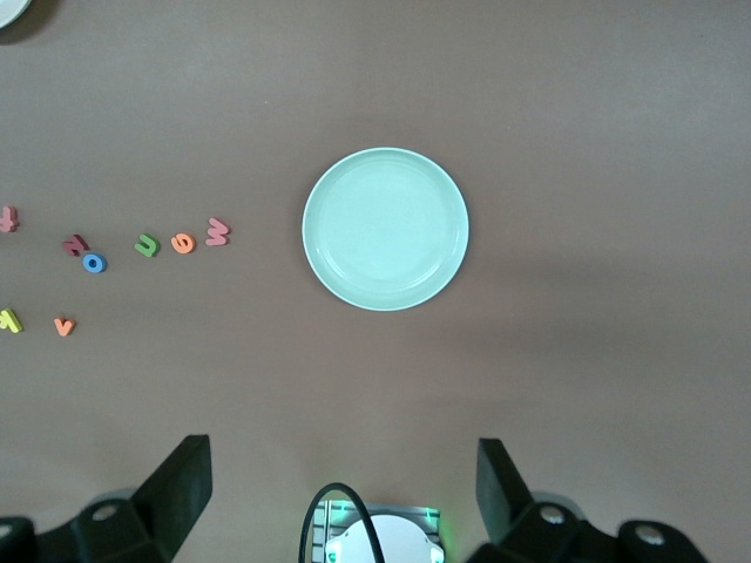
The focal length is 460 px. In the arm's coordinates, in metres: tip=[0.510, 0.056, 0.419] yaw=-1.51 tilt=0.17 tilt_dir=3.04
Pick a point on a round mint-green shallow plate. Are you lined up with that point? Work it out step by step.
Round mint-green shallow plate: at (384, 217)
Going straight down, the gripper lands at: (374, 236)
Gap right in the image ≈ 0.012 m
Gap up in the image ≈ 0.023 m
Image right, in the arm's axes = (cos(yaw), sin(yaw)) = (cos(-1.51), sin(-1.51)) = (0.061, -0.998)
Image up, in the arm's axes = (-sin(yaw), cos(yaw)) = (0.998, 0.061)
Move = gap right × image right + gap up × image up = 0.012 × (0.061, -0.998) + 0.023 × (0.998, 0.061) = (0.024, -0.011) m
Goal = tip + move = (0.510, 0.056) + (0.024, -0.011) = (0.534, 0.045) m
Distance to move = √(0.024² + (-0.011)²) = 0.026 m
Lined up (within 0.02 m)? 0.026 ≥ 0.02, so no
